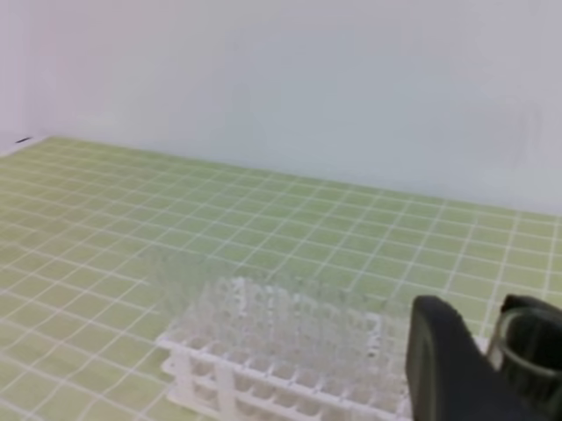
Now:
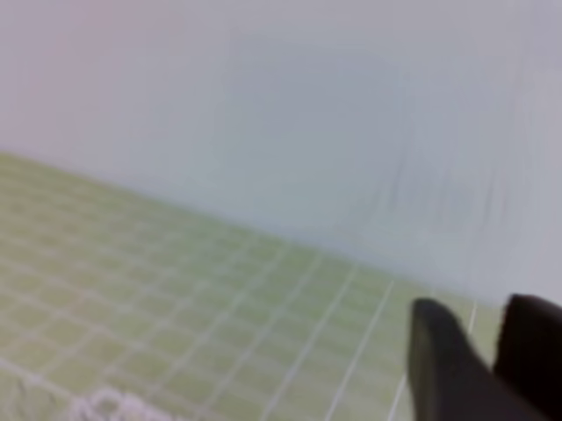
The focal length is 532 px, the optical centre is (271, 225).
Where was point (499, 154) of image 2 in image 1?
[525, 80]
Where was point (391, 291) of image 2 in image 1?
[445, 212]
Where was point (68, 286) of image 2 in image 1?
[183, 233]
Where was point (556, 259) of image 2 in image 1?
out of view
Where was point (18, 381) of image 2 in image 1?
[161, 295]
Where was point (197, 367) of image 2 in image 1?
[289, 277]
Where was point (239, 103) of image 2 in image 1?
[297, 71]
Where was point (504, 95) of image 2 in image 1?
[522, 28]
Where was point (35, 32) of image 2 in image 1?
[124, 38]
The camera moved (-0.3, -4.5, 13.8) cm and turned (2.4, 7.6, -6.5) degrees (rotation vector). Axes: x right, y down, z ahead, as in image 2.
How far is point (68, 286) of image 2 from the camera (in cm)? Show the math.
Same point in image 1: (183, 233)
Lens distortion: small
With the camera's turn undone = (183, 233) rotated by (-2.4, -7.6, 6.5) degrees = (107, 241)
Disparity in y = 241 - 286 = -45 px
Pixels from centre = 241 - 225 = 16 px
Depth = (focal length * move down - pixels from centre * move ahead) / disparity = (532 * (-4.5) - 16 * 13.8) / (-45) = (-2394 - 220.8) / (-45) = -2614.8 / (-45) = 58.1 cm
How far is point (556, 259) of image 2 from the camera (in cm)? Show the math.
Same point in image 1: out of view, so can't triangulate
Depth by eye ≈ 60.6 cm
